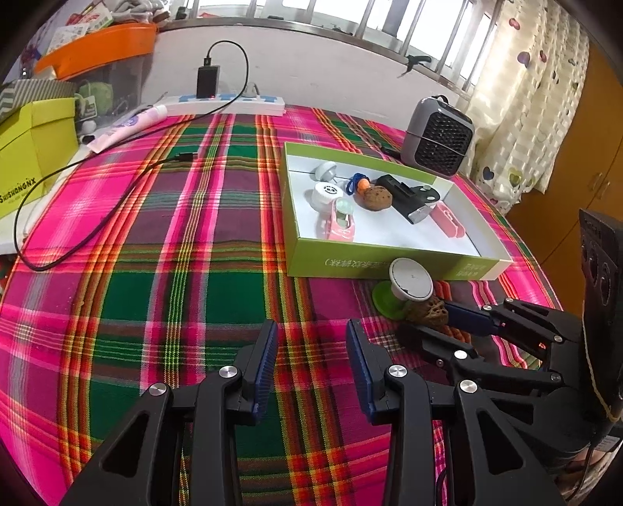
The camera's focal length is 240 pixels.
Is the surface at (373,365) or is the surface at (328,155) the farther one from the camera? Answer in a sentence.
The surface at (328,155) sits farther back.
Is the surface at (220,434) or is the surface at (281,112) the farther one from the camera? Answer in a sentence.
The surface at (281,112) sits farther back.
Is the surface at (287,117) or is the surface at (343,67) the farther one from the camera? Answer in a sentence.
The surface at (343,67) sits farther back.
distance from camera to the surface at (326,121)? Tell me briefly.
Depth: 16.9 inches.
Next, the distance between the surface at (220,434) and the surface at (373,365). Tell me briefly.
approx 2.3 inches
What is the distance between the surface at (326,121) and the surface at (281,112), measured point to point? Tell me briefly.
approx 3.9 inches
